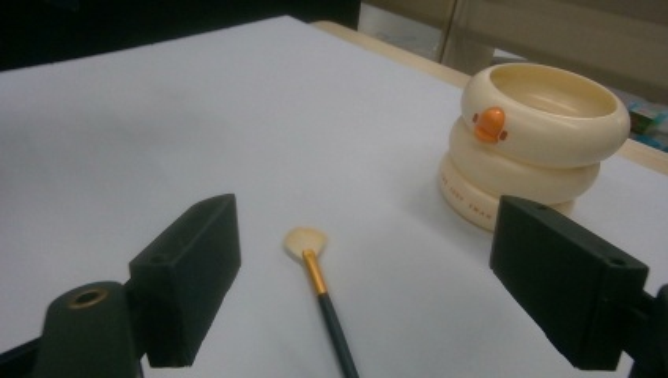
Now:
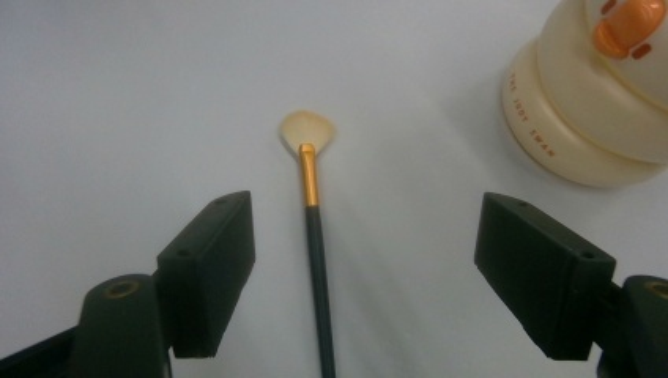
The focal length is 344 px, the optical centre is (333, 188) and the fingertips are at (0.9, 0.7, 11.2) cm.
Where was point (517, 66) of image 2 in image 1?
[443, 168]
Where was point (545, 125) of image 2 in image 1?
[476, 198]
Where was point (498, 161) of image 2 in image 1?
[455, 234]
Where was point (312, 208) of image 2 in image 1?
[323, 295]
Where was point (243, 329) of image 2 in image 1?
out of view
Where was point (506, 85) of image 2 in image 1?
[441, 182]
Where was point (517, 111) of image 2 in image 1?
[454, 195]
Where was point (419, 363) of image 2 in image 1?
out of view
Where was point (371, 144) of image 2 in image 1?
[357, 242]
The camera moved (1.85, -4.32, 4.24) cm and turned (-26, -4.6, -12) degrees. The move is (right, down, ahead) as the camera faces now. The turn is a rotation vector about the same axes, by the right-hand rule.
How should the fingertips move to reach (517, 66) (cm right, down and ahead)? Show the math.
Match in image 1: (443, 168)
Lens distortion: small
Without the rotation = (443, 168) rotated by (26, 4.6, 12) degrees = (511, 25)
Shift in y = 25 - 66 = -41 px
Pixels from centre = 25 - 188 = -163 px
Depth = (focal length × move down - pixels from centre × move ahead) / shift = (344 × (-4.32) - (-163) × 4.24) / (-41) = (-1486.08 - (-691.12)) / (-41) = -794.96 / (-41) = 19.4 cm
Right of the camera = (x - centre x) × depth / focal length = (517 - 333) × 19.4 / 344 = 10.4 cm
Down from the camera = (y - centre y) × depth / focal length = (66 - 188) × 19.4 / 344 = -6.9 cm
Offset = (right, down, depth) - fingertips = (10.4, -6.9, 19.4) - (0.9, 0.7, 11.2) = (9.5, -7.6, 8.2) cm
If I closed now, would that point be between the fingertips? no
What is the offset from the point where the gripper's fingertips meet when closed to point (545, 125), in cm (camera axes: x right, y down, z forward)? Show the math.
Match in image 1: (476, 198)
Lens distortion: small
Without the rotation = (476, 198) rotated by (26, 4.6, 12) degrees = (534, 69)
Shift in y = 69 - 125 = -56 px
Pixels from centre = 69 - 188 = -119 px
Depth = (focal length × move down - pixels from centre × move ahead) / shift = (344 × (-4.32) - (-119) × 4.24) / (-56) = (-1486.08 - (-504.56)) / (-56) = -981.52 / (-56) = 17.5 cm
Right of the camera ≈ 10.9 cm
Down from the camera ≈ -3.3 cm
Offset = (right, down, depth) - fingertips = (10.9, -3.3, 17.5) - (0.9, 0.7, 11.2) = (10.0, -4.0, 6.3) cm
If I closed now, would that point be between the fingertips? no
